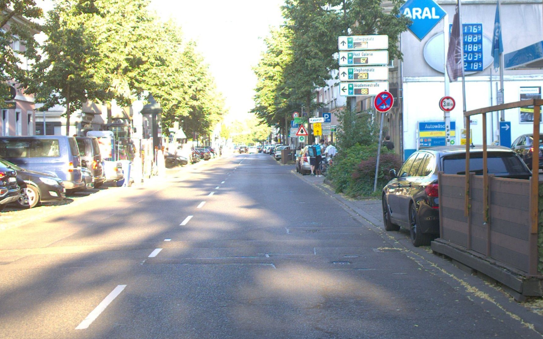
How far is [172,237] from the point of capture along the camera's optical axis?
18284 millimetres

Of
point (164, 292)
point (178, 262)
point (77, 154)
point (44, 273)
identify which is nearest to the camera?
point (164, 292)

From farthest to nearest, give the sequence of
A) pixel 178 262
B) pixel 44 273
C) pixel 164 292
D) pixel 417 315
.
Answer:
pixel 178 262 > pixel 44 273 > pixel 164 292 > pixel 417 315

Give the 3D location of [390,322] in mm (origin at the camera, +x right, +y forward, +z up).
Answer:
(1038, 9501, -1326)

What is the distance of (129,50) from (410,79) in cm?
1455

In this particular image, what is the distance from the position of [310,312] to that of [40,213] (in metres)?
17.7

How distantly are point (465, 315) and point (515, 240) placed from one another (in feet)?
5.27

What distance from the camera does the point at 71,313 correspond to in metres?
10.0

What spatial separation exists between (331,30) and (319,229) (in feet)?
67.7

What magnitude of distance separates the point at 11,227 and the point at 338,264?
33.5 feet

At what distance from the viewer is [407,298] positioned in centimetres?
1102

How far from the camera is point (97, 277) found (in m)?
13.1

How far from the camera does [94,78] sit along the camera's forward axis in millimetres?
44021

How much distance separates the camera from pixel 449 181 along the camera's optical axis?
14.7 metres

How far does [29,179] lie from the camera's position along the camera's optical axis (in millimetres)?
29034

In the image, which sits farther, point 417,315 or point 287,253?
point 287,253

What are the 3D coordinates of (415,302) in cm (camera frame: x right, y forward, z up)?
(143, 1079, -132)

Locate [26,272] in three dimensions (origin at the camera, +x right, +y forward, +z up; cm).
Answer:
(-310, 1378, -129)

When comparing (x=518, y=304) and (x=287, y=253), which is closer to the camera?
(x=518, y=304)

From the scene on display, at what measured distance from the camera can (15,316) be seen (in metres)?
10.1

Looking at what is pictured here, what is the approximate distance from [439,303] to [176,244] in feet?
23.3

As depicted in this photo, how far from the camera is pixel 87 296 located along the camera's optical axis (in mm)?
11285

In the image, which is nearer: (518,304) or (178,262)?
(518,304)
